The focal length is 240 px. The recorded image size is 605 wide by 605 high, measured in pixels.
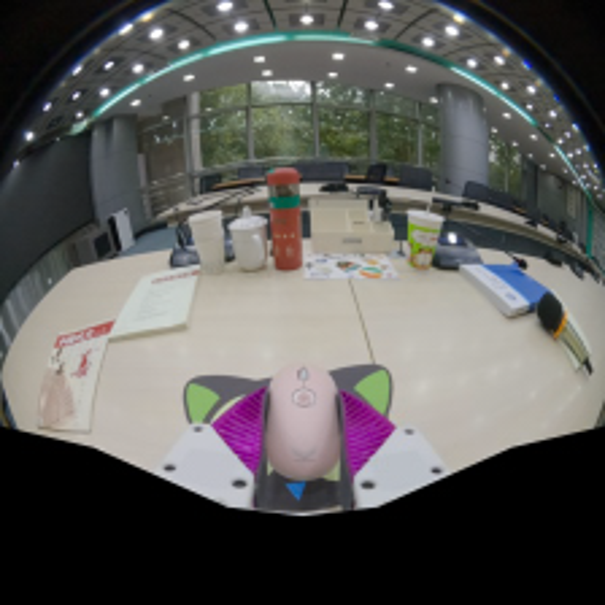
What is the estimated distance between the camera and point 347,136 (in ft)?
13.286

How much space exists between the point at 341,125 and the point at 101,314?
5.293m

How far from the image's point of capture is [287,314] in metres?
0.390

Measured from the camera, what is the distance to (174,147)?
363.7 cm

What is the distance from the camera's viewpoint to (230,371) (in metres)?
0.290

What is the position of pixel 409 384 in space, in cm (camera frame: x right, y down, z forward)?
(13.1, 10.3, 25.8)

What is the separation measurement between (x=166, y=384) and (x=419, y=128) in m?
6.109

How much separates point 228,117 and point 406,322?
5324 mm

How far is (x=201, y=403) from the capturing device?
0.799 feet

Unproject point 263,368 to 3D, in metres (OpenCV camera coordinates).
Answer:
(-0.051, 0.086, 0.295)

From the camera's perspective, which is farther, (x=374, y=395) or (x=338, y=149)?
(x=338, y=149)

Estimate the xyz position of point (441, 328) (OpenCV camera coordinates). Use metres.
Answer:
(0.228, 0.044, 0.340)

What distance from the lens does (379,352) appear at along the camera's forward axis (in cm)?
30.8

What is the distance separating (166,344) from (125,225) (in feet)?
14.341

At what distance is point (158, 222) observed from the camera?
4370 mm

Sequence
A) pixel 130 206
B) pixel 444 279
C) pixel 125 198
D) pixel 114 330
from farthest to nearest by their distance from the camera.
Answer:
pixel 130 206 > pixel 125 198 > pixel 444 279 > pixel 114 330

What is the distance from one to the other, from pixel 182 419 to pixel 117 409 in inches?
4.41

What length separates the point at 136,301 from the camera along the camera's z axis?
0.427 m

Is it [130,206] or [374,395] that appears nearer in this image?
[374,395]

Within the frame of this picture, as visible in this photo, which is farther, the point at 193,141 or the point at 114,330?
the point at 193,141

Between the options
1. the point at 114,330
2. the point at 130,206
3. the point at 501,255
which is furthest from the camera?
the point at 130,206

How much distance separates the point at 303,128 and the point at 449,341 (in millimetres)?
5124

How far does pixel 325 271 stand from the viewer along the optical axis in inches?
20.28
